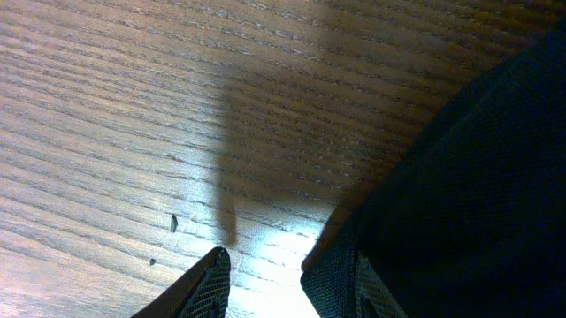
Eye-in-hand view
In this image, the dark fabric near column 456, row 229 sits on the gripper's right.
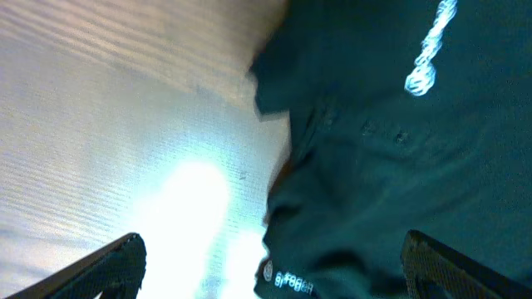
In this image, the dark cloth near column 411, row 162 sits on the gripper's right.
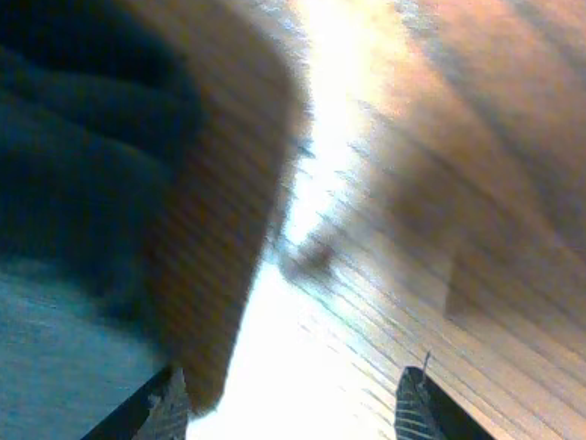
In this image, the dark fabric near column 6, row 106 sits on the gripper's left.
